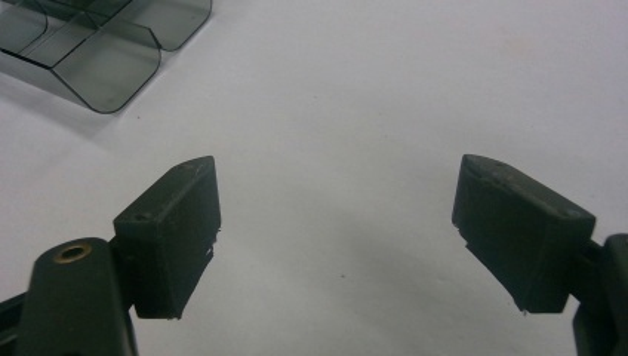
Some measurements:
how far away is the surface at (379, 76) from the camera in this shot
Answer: 19.7cm
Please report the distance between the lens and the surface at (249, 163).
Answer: 17.4cm
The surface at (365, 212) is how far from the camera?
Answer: 15.3cm
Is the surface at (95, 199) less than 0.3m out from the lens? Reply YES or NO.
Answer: YES
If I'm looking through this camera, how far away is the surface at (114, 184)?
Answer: 17.6cm
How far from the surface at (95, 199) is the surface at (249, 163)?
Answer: 8.5cm
